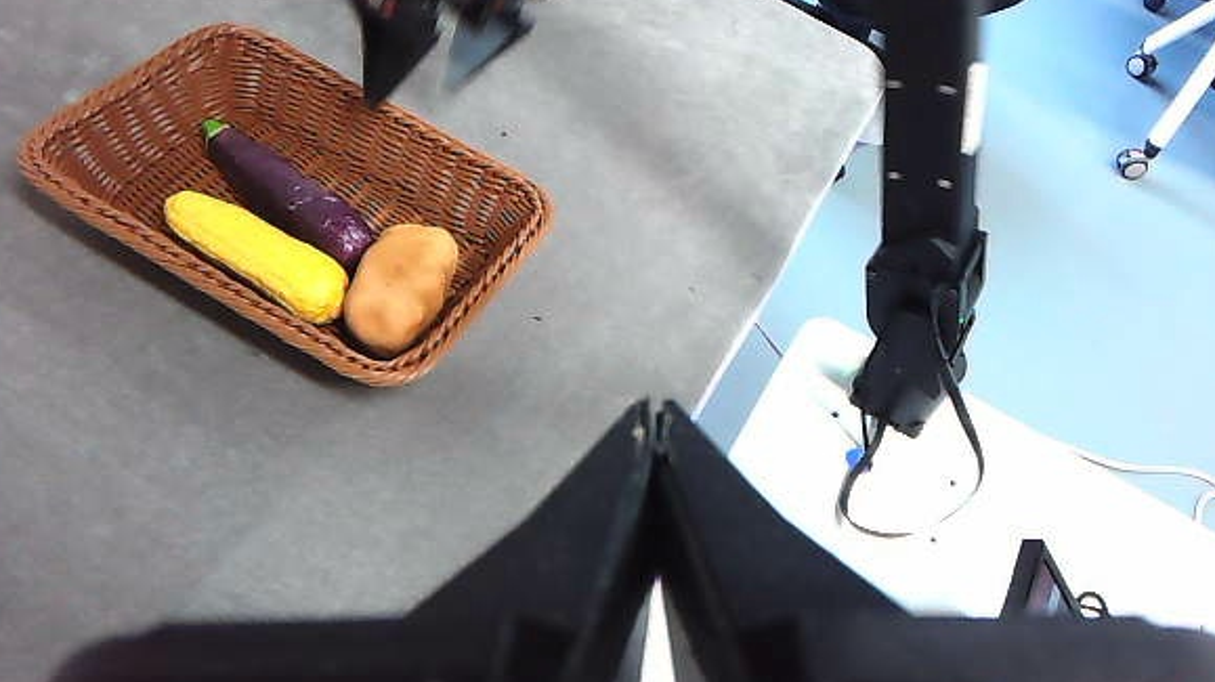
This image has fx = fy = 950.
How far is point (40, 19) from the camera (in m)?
0.726
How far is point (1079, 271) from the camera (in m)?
2.022
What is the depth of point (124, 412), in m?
0.550
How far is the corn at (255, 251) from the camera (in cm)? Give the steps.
Actual size ≈ 3.4 cm
Edge pixels: (240, 275), (271, 228)
Size in pixels = √((271 − 240)² + (275 − 228)²) = 56 px
Depth = focal length × actual size / size in pixels = 950 × 3.4 / 56 = 57.7 cm
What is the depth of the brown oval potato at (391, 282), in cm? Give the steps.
Actual size ≈ 5.4 cm
Edge pixels: (360, 266), (439, 306)
Size in pixels = √((439 − 360)² + (306 − 266)²) = 89 px
Depth = focal length × actual size / size in pixels = 950 × 5.4 / 89 = 57.6 cm
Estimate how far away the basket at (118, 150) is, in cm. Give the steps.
Actual size ≈ 27.7 cm
Edge pixels: (106, 84), (483, 304)
Size in pixels = √((483 − 106)² + (304 − 84)²) = 436 px
Depth = focal length × actual size / size in pixels = 950 × 27.7 / 436 = 60.4 cm
